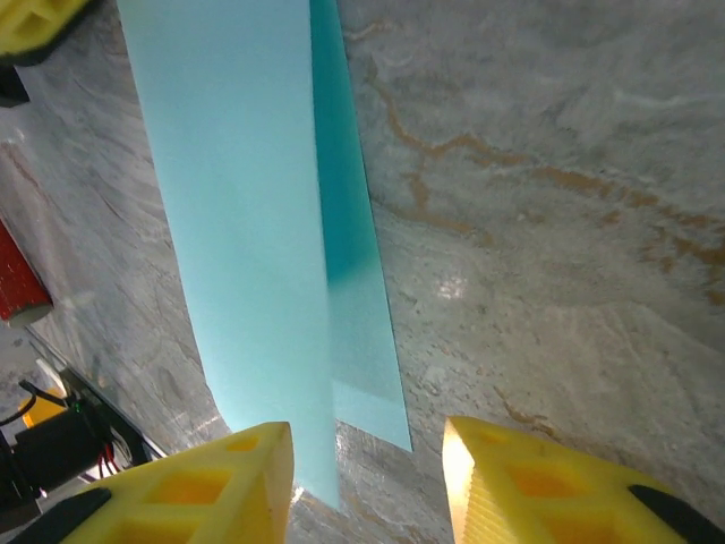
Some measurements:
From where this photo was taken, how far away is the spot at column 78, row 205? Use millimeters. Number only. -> 258
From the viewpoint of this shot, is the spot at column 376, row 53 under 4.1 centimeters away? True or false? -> False.
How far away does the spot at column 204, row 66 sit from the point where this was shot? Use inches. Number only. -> 5.1
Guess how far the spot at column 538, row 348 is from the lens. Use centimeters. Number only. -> 8.7
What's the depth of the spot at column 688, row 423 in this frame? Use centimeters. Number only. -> 7.3
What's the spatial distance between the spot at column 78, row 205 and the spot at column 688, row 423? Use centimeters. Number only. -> 29.6
